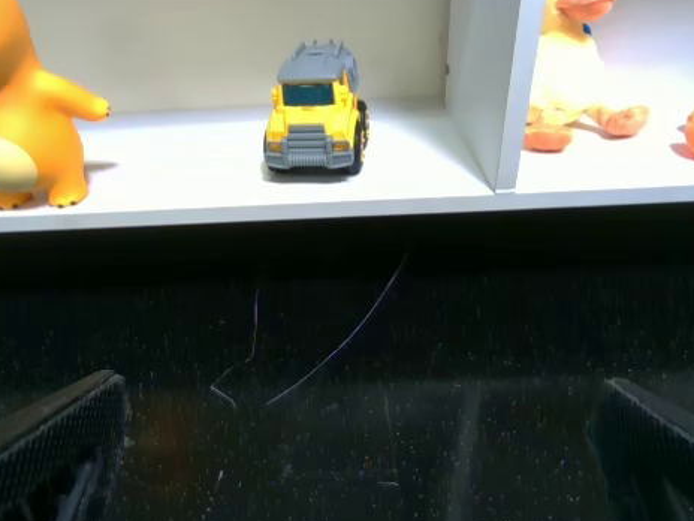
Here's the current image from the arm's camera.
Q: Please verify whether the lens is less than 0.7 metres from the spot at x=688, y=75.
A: yes
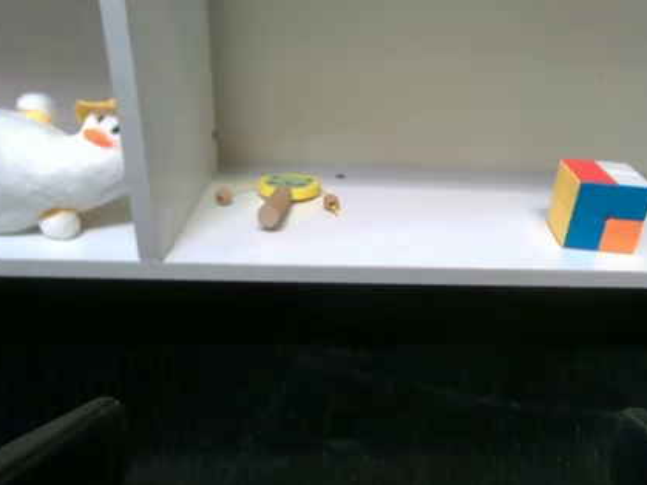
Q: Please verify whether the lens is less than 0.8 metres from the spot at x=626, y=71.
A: yes
